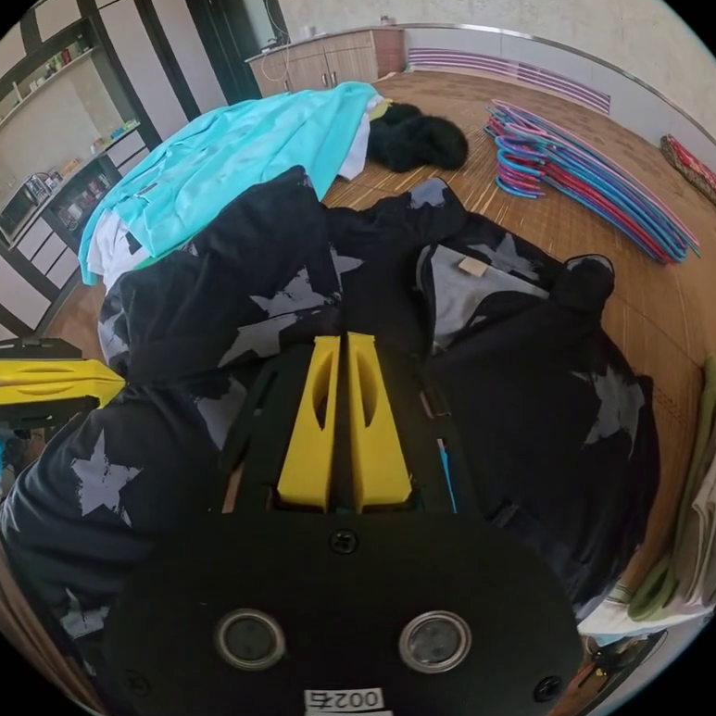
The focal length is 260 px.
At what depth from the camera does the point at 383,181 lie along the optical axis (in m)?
0.34

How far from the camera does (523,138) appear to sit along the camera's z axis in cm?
22.8

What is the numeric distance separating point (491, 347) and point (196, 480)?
10.10 inches

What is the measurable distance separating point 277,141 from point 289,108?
0.506ft

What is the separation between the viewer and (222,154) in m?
0.31

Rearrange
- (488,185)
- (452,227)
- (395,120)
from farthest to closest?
1. (395,120)
2. (488,185)
3. (452,227)

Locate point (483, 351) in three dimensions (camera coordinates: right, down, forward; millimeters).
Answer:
(97, -4, 186)

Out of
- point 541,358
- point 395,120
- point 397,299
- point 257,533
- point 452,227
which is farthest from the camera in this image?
point 395,120

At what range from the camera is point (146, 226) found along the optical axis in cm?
24.6

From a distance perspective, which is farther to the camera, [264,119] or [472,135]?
[472,135]

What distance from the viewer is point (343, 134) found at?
303 mm

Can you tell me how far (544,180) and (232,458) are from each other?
545mm

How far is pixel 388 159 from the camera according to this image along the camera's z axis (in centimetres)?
33.5

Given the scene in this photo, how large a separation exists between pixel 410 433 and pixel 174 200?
42.2cm

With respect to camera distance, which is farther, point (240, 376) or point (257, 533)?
point (240, 376)

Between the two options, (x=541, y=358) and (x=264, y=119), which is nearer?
(x=541, y=358)

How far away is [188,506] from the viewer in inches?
6.45

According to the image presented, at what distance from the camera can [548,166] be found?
277mm

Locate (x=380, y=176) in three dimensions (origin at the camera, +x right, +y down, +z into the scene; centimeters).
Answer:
(3.9, -28.3, 34.4)

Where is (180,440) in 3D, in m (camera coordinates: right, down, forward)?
(-0.153, 0.075, 0.187)

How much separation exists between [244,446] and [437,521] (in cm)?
5.5

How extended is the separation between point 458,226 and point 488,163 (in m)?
0.25

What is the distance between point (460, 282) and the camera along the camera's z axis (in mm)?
227
